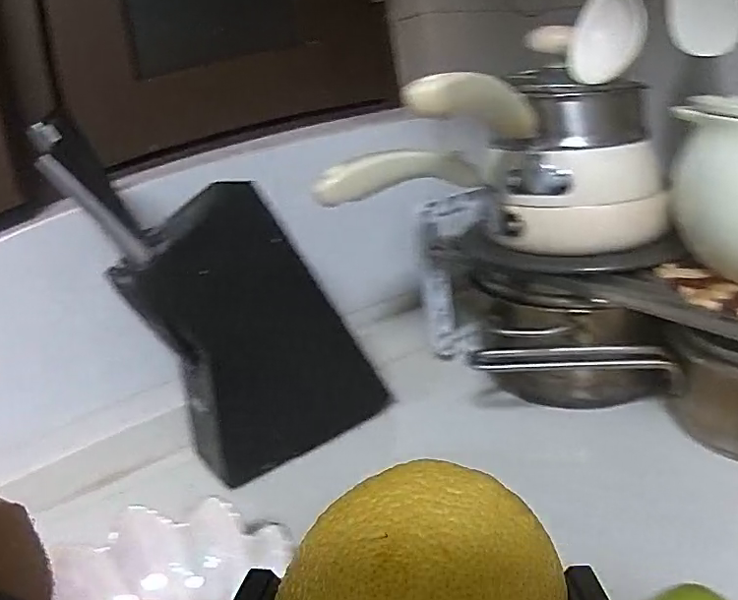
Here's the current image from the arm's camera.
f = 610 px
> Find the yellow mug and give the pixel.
Not in this picture.
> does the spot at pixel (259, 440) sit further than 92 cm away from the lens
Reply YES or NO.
NO.
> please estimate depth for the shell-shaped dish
35.4 cm.
